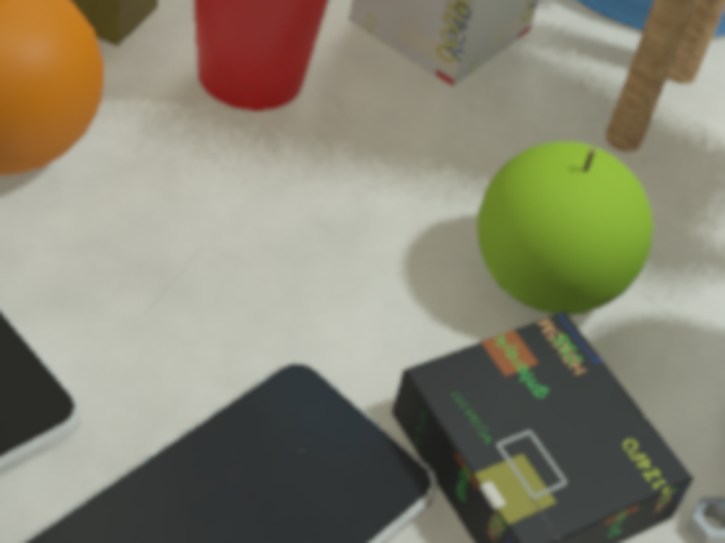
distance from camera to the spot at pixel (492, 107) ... 25 in
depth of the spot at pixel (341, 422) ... 19 in
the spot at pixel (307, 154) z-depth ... 23 in
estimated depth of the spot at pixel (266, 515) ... 18 in
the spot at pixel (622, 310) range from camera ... 22 in
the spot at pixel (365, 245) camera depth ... 22 in
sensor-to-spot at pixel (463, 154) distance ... 24 in
